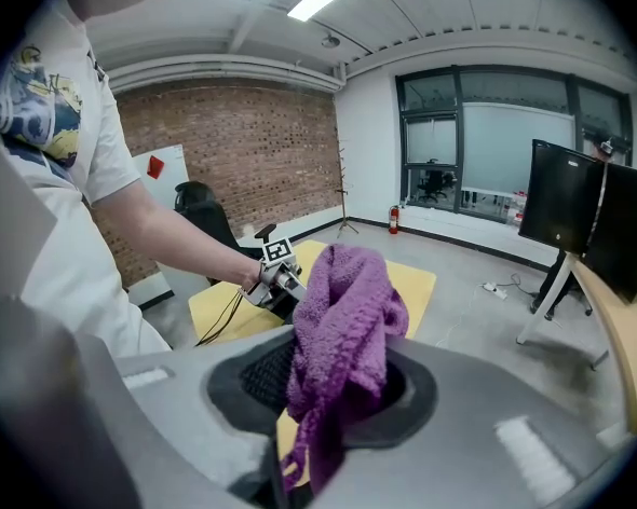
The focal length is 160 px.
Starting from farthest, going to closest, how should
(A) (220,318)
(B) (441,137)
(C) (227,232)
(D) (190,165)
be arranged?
1. (B) (441,137)
2. (D) (190,165)
3. (C) (227,232)
4. (A) (220,318)

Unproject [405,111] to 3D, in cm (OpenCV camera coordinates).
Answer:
(124.8, -207.5, 173.1)

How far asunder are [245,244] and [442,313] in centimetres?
223.5

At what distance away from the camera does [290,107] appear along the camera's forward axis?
6.022 ft

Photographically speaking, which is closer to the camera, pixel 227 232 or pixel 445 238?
pixel 227 232

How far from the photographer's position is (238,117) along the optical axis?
1.49 meters

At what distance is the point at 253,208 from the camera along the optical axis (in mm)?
1997

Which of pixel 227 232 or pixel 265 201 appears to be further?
pixel 265 201

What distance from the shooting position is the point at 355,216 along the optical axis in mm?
2958

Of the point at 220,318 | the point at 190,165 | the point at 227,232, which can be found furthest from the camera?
the point at 190,165

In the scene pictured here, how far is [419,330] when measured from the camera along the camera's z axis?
972 millimetres

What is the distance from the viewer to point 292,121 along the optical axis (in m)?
1.93

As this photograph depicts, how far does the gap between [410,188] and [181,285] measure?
3181 millimetres

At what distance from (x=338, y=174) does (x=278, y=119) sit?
55.12 inches

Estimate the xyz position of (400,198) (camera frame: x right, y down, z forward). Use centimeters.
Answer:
(130.2, -88.8, 237.8)

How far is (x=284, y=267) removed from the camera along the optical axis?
1.113ft

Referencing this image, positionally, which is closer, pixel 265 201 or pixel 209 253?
pixel 209 253

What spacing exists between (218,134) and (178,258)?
1.99 metres

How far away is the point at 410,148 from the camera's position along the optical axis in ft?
6.52

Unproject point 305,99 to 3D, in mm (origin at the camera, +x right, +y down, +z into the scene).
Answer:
(-224, -2334, 1910)

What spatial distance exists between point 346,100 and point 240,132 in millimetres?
1805

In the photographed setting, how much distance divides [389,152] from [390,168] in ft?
0.78

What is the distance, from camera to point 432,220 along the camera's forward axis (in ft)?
6.46
